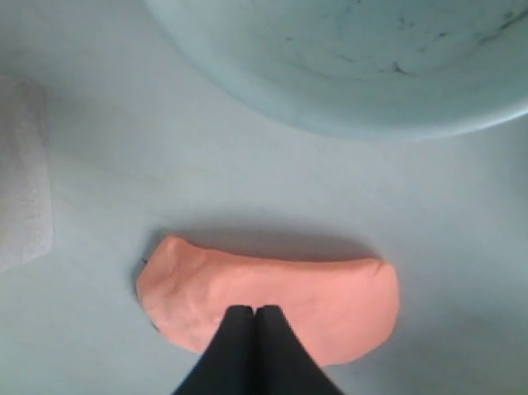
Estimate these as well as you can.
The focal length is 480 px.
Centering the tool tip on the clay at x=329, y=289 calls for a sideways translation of 2.4 cm to the right.
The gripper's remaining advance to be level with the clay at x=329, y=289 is 3.6 cm.
